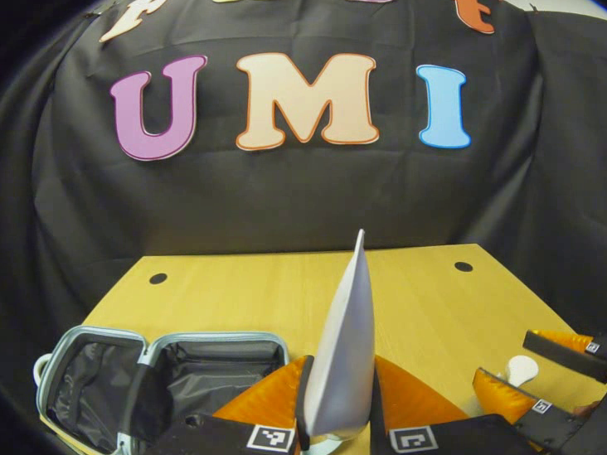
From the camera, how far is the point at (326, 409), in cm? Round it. About 8cm from the camera.
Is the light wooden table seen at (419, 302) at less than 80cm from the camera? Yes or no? yes
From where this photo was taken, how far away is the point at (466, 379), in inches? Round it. The point at (466, 379) sits about 11in away.
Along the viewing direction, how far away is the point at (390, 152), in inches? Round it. It's about 24in away.
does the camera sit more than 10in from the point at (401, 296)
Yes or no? yes
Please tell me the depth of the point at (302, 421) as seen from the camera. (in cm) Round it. Depth: 7cm.
